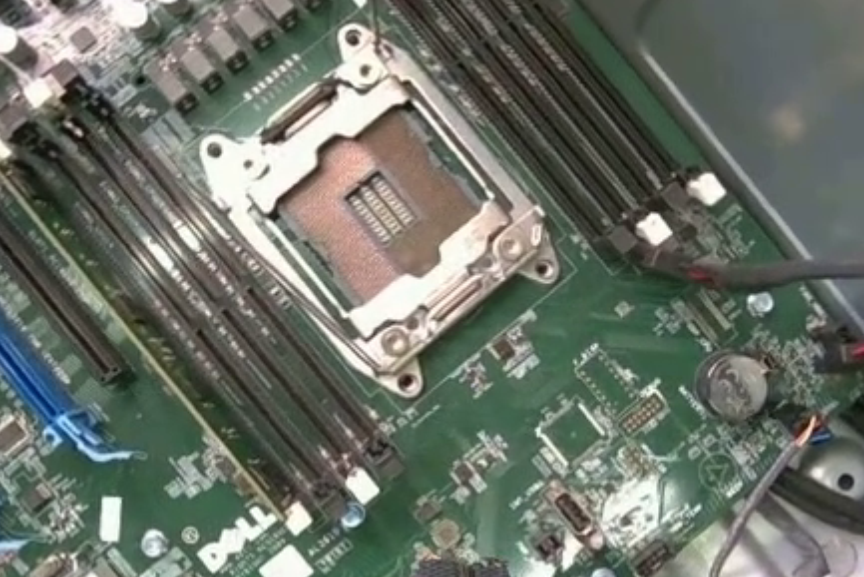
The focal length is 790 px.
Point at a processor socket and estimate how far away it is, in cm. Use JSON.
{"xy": [368, 194], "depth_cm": 24.6}
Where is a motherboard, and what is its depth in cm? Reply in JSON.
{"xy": [230, 198], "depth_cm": 24.4}
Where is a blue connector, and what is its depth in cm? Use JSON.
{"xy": [64, 422], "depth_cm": 22.8}
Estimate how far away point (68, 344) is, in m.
0.238
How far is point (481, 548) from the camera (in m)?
0.247
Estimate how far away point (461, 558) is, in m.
0.247
